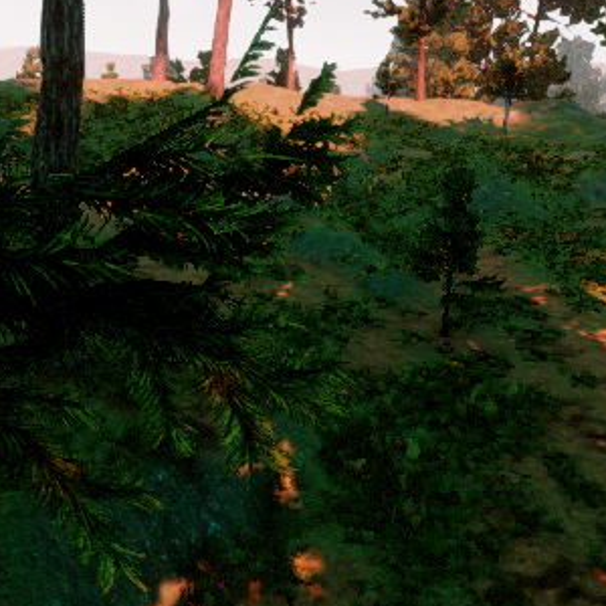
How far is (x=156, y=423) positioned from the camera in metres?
2.08

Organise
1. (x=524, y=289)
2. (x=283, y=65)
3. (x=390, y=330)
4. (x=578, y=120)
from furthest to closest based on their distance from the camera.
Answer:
(x=283, y=65), (x=578, y=120), (x=524, y=289), (x=390, y=330)

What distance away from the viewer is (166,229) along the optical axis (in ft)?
7.31

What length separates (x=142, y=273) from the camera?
48.7 feet

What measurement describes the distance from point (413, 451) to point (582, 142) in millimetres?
33216

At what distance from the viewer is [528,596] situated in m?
7.47

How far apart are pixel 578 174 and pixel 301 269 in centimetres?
1500

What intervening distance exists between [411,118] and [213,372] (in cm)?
3856

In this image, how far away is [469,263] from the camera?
1315cm

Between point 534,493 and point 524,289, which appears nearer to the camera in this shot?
point 534,493

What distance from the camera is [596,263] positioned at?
1863 cm

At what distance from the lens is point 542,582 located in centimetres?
769

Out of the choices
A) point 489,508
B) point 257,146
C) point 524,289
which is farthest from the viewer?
point 257,146

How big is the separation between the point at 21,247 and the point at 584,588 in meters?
7.50

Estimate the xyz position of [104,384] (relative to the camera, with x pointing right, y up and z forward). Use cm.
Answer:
(-271, -102, 901)

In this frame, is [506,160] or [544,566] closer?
[544,566]

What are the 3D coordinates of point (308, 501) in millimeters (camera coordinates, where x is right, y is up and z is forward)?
(50, -2387, 8630)

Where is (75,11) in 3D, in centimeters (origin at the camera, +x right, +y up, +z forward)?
(-294, 379, 777)

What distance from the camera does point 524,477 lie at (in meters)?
9.36

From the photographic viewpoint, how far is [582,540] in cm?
839

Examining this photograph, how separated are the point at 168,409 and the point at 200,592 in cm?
565

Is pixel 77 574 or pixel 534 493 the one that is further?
pixel 534 493

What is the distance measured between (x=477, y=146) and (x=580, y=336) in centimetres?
1708
